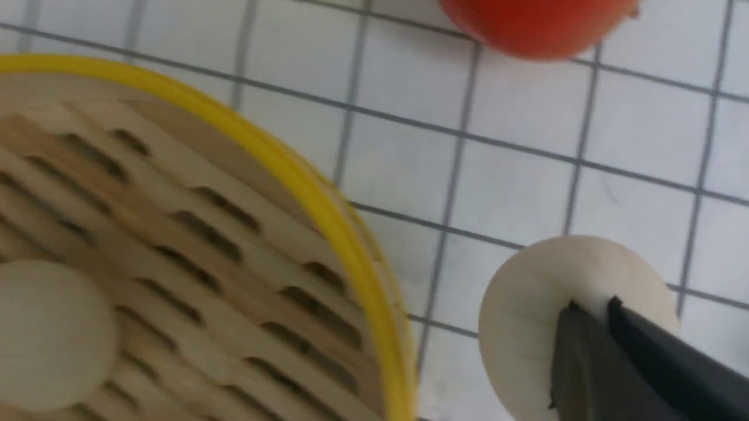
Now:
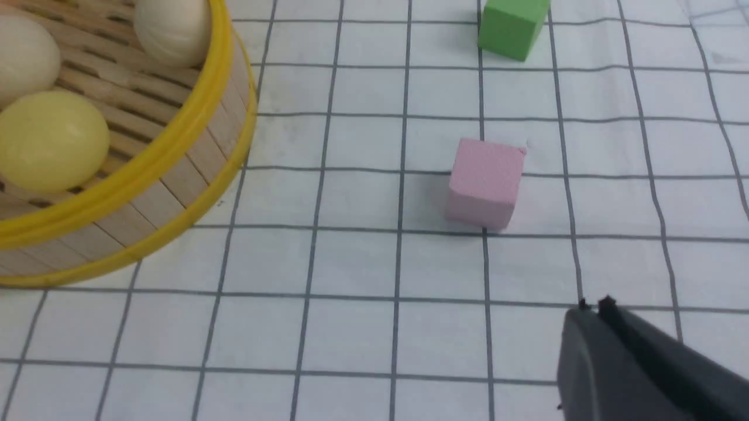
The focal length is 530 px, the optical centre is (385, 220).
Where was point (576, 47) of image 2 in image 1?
out of view
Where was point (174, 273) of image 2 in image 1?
out of view
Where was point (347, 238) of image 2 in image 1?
out of view
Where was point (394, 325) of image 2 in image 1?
out of view
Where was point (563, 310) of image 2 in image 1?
out of view
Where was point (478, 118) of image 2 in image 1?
out of view
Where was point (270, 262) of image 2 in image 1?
out of view
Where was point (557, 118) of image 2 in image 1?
out of view
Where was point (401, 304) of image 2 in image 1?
out of view
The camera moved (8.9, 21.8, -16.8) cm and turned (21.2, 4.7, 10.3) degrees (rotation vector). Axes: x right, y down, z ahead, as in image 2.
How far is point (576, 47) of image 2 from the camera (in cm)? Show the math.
Match in image 1: out of view, so can't triangulate
Estimated depth ≈ 35.5 cm
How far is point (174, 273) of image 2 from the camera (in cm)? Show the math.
Match in image 1: out of view, so can't triangulate
Estimated depth ≈ 29.5 cm
